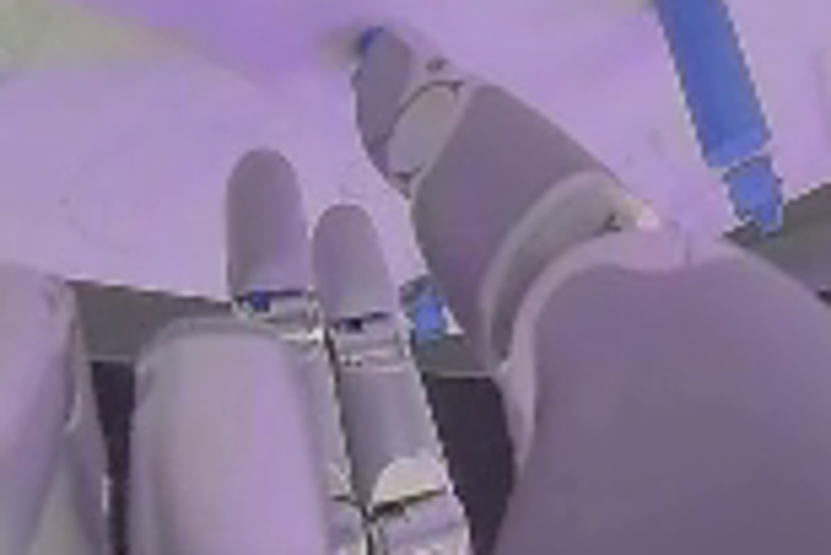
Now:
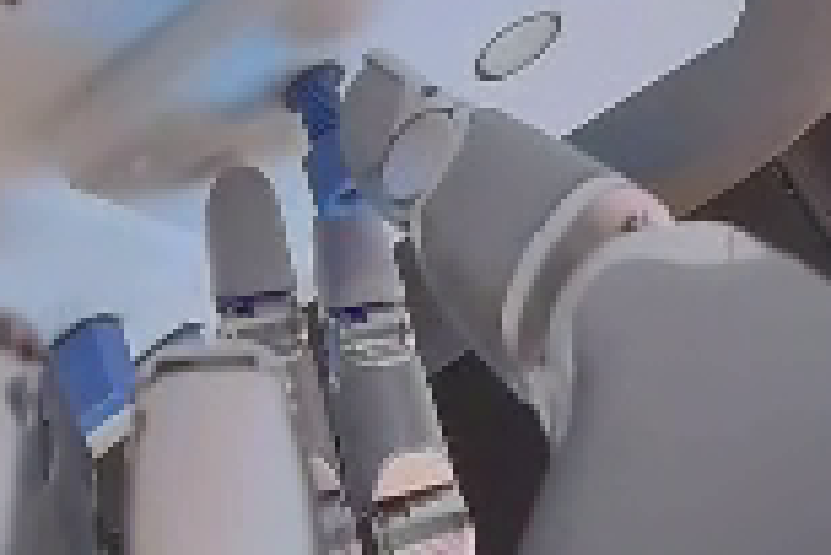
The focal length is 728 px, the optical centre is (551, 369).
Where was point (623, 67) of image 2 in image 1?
out of view
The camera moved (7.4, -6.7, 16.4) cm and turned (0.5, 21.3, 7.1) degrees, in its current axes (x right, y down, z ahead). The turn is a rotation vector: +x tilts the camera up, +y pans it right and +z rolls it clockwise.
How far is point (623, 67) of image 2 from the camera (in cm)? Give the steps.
In image 1: out of view, so can't triangulate
Depth by eye ≈ 23.0 cm
